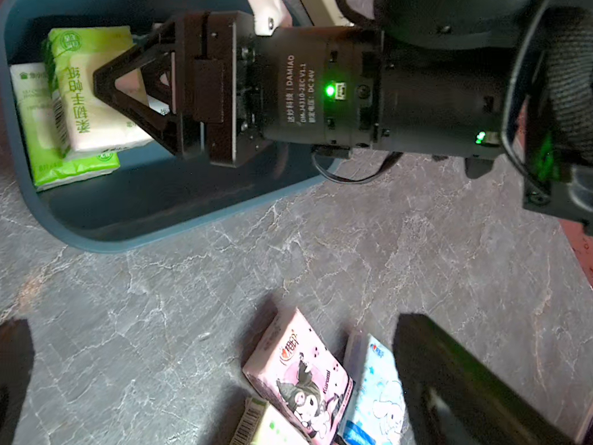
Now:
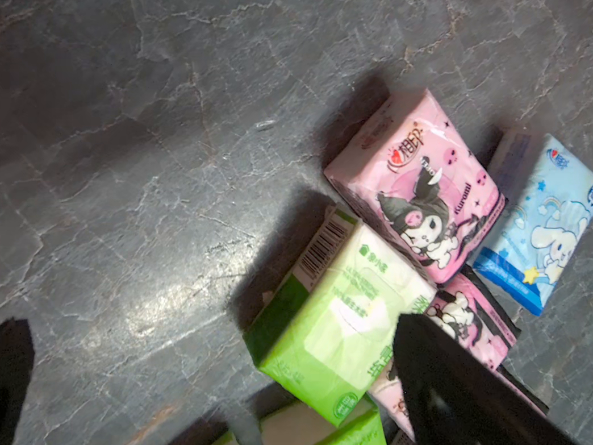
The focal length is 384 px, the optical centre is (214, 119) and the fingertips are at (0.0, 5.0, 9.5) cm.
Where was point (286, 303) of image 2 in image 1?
out of view
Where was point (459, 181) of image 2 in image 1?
[322, 368]
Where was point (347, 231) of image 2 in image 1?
[260, 412]
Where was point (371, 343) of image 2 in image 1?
out of view
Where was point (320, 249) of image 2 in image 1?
[244, 430]
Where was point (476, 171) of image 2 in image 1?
[331, 361]
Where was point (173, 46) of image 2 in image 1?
[149, 284]
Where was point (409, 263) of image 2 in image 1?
[301, 436]
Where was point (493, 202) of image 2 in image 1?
[345, 383]
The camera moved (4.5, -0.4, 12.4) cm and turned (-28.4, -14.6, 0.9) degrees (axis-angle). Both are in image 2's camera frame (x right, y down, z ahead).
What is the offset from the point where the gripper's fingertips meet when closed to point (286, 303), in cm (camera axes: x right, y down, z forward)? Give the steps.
In image 1: out of view, so can't triangulate
Depth by eye: about 16.9 cm
Right of the camera: about 3.2 cm
Down from the camera: about 7.6 cm
Offset = (right, down, depth) - fingertips = (3.2, 7.6, 16.9) - (0.0, 5.0, 9.5) = (3.2, 2.6, 7.4) cm
Would the fingertips close on that exact spot? no
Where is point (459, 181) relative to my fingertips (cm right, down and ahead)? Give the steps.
In image 1: (322, 368)
Lens distortion: small, but non-square pixels can throw off triangulation
Depth by eye: about 17.0 cm
Right of the camera: about 10.9 cm
Down from the camera: about 2.6 cm
Offset = (right, down, depth) - fingertips = (10.9, 2.6, 17.0) - (0.0, 5.0, 9.5) = (10.9, -2.4, 7.5) cm
Would the fingertips close on that exact spot? no
